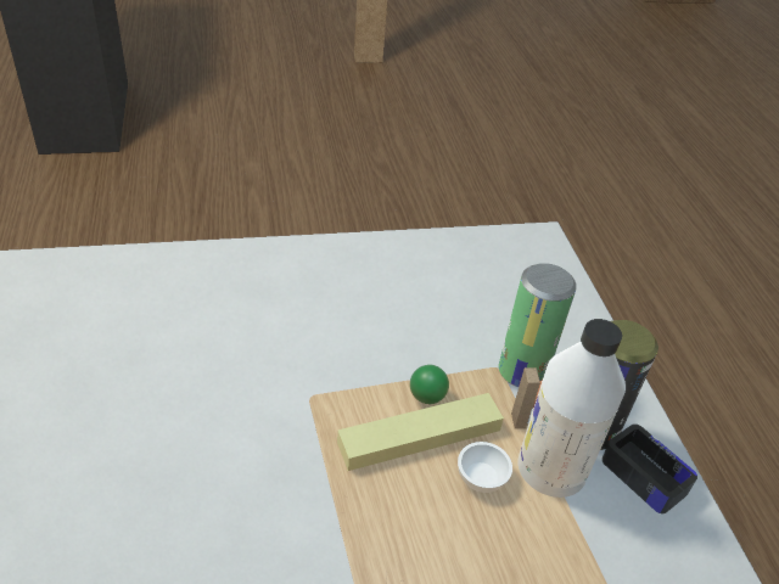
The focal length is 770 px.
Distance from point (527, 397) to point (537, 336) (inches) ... 2.4
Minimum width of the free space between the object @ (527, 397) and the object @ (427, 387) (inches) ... 2.6
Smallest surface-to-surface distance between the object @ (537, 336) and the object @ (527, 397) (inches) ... 1.2
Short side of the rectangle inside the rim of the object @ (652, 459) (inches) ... 1.3
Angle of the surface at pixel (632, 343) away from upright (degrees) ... 90
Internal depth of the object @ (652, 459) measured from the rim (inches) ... 0.8
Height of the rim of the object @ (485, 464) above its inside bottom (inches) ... 0.7
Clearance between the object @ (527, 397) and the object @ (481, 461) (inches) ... 1.7
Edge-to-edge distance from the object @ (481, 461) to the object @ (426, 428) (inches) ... 0.7
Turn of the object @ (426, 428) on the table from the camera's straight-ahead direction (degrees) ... 65
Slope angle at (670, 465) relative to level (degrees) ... 87
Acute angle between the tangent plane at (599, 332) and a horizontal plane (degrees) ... 0
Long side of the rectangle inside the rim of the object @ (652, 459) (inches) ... 2.6
